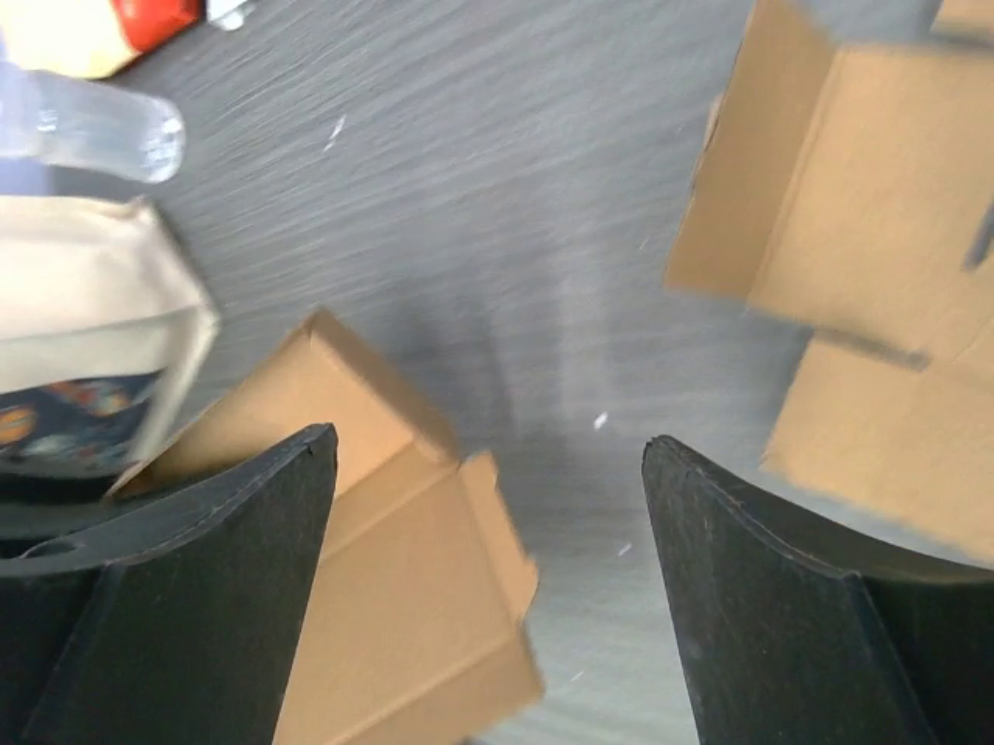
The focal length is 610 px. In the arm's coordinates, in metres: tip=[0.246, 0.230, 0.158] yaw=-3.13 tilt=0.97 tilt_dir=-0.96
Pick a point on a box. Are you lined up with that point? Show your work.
Box: at (841, 213)
Where the gripper would land if lowered straight down: (705, 381)
Gap right in the picture ≈ 0.047 m
Gap up in the picture ≈ 0.066 m
Picture right, in the arm's axes = (cos(yaw), sin(yaw)) = (cos(-3.13), sin(-3.13)) = (-1.000, -0.012)
Picture up, in the arm's axes = (-sin(yaw), cos(yaw)) = (0.012, -1.000)
Move = gap right · picture right + gap up · picture up = 0.047 · (-1.000, -0.012) + 0.066 · (0.012, -1.000) = (-0.046, -0.067) m
New position = tip + move = (0.246, 0.230) + (-0.046, -0.067) = (0.200, 0.163) m
Distance to move = √((-0.046)² + (-0.067)²) = 0.081 m
Lined up (within 0.02 m)? 0.081 ≥ 0.02, so no
